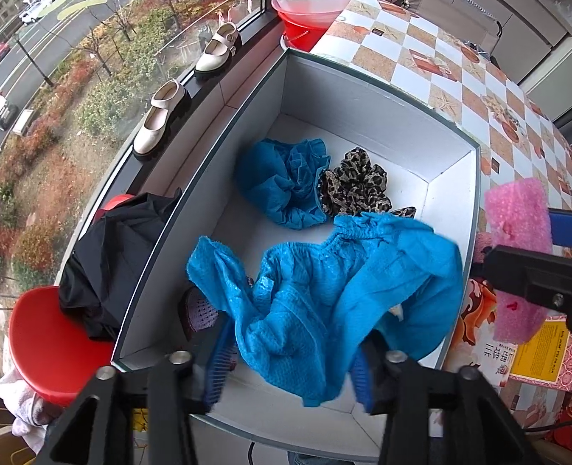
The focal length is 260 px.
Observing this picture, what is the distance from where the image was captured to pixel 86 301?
1.181 feet

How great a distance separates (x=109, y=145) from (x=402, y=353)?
1.616 meters

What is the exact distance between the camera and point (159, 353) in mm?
175

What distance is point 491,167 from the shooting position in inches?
11.92

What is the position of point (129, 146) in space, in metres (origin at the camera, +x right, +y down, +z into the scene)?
(-0.464, -0.260, 0.646)

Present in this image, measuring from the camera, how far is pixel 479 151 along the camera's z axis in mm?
188

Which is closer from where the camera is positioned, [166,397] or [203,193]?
[166,397]

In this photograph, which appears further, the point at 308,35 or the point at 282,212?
the point at 308,35

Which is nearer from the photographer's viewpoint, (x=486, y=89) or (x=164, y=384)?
(x=164, y=384)

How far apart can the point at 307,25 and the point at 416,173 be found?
0.763 m

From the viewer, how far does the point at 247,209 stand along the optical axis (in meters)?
0.252

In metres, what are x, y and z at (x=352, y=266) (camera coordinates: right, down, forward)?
(0.027, 0.014, 0.102)

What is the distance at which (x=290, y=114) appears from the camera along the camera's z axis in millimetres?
278

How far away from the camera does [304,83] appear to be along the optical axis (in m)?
0.226

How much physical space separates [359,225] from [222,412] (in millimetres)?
142

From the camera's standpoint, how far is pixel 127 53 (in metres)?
1.446
